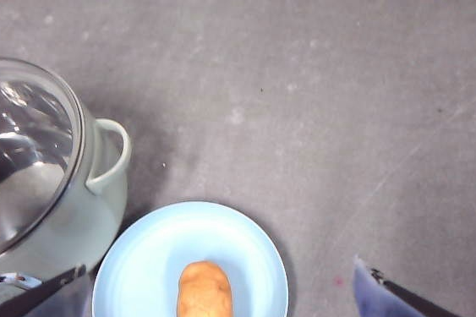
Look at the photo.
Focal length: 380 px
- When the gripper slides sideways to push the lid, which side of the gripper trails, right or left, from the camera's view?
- Right
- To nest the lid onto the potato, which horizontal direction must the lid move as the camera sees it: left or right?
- Right
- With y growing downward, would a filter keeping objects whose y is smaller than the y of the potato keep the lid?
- Yes
